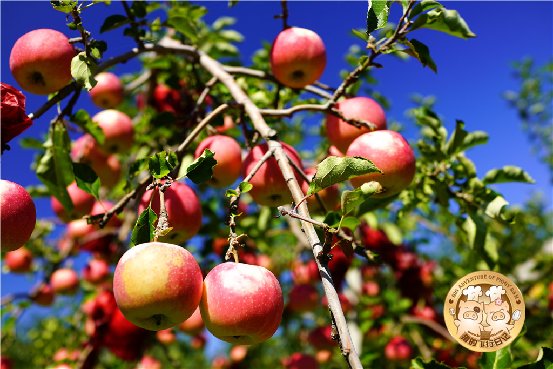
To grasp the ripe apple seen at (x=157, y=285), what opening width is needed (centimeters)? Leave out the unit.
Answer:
7.9
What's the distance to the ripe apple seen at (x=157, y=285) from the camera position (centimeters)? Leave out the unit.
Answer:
37.8
